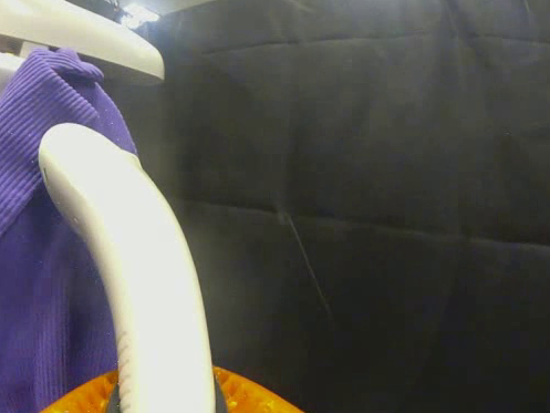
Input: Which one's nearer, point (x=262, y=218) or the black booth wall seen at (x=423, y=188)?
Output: The black booth wall seen at (x=423, y=188).
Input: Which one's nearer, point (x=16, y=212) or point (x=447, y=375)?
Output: Point (x=16, y=212).
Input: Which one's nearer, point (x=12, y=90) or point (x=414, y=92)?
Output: Point (x=12, y=90).
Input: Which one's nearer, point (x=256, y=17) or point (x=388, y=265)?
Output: Point (x=388, y=265).
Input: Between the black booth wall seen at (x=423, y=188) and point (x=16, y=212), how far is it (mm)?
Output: 562 mm.
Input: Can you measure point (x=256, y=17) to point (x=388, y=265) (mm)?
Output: 670 mm.
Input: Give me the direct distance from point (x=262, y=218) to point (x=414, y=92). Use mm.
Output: 387 mm.
